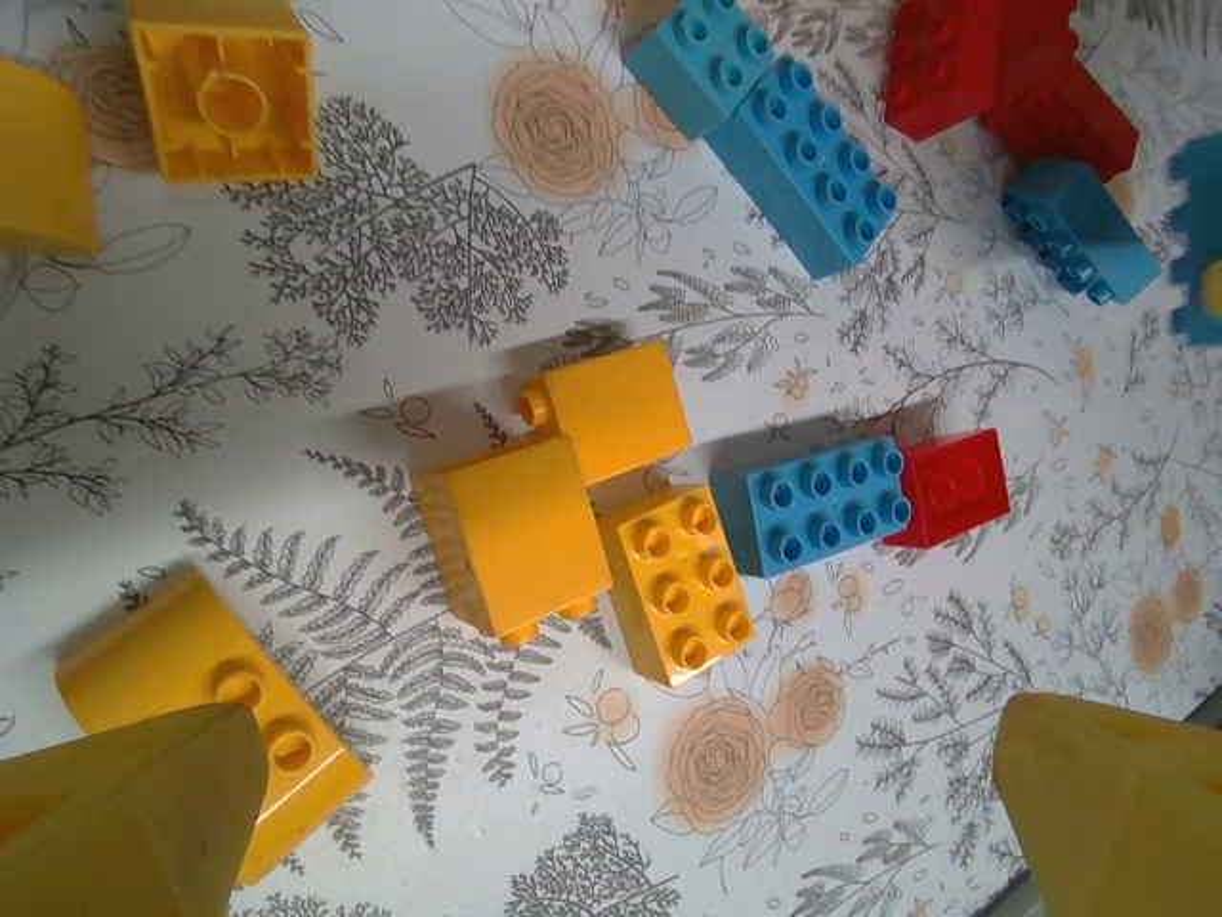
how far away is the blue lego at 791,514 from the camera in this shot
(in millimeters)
Estimated at 223 millimeters.
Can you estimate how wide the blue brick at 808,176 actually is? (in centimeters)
About 3.7 centimeters across.
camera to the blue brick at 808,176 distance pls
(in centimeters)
It's roughly 23.2 centimeters from the lens.
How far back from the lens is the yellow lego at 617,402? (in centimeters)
About 19.9 centimeters.
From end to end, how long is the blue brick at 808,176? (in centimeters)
About 6.1 centimeters, I think.
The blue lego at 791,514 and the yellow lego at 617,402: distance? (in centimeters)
6.6 centimeters
